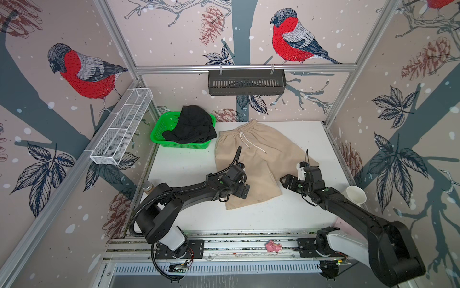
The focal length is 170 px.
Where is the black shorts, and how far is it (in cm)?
(194, 125), 114.2 cm
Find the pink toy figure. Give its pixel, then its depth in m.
(270, 247), 0.724 m
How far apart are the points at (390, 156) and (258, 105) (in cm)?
72.7
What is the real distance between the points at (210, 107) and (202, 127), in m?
0.170
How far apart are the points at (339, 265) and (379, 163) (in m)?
0.477
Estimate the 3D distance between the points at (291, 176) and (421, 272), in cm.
45.5
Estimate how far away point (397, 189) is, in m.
0.718
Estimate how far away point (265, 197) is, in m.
0.889
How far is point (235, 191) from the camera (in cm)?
76.6
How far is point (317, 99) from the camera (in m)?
1.132
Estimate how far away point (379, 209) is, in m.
0.817
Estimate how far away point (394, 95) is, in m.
0.720
